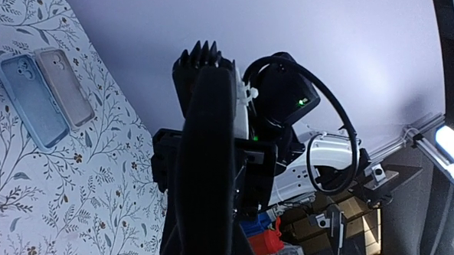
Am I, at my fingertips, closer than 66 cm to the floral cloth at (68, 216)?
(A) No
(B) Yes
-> B
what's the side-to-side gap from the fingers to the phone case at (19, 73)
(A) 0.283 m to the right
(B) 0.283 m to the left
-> B
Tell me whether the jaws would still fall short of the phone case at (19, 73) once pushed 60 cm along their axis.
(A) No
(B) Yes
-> A
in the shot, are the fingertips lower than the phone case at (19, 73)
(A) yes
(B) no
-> A
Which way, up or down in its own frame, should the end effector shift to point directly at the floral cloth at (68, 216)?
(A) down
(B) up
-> A
